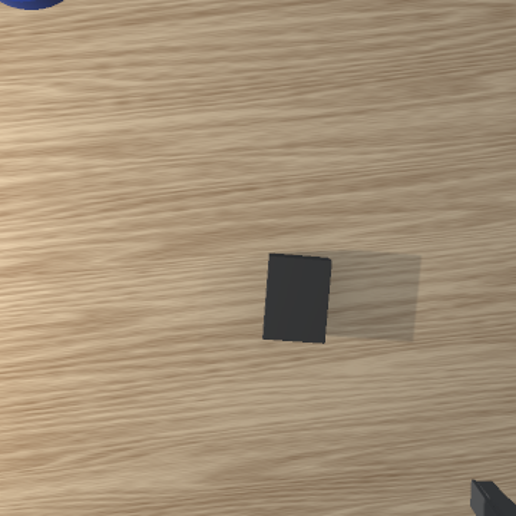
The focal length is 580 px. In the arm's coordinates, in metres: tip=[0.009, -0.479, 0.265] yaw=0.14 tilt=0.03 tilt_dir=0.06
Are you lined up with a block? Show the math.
Block: at (297, 298)
Spot straight below the gripper: (258, 286)
Offset right in the picture ≈ 0.029 m
Offset up in the picture ≈ -0.005 m
Picture right, in the arm's axes = (cos(yaw), sin(yaw)) = (cos(0.14), sin(0.14)) = (0.990, 0.140)
Picture up, in the arm's axes = (-sin(yaw), cos(yaw)) = (-0.140, 0.990)
Move = offset right × picture right + offset up × picture up = 0.029 × (0.990, 0.140) + (-0.005) × (-0.140, 0.990) = (0.029, -0.001) m
Goal = tip + move = (0.009, -0.479) + (0.029, -0.001) = (0.038, -0.480) m
Length of the move = √(0.029² + (-0.001)²) = 0.029 m
Lined up (within 0.02 m)? 0.029 ≥ 0.02, so no
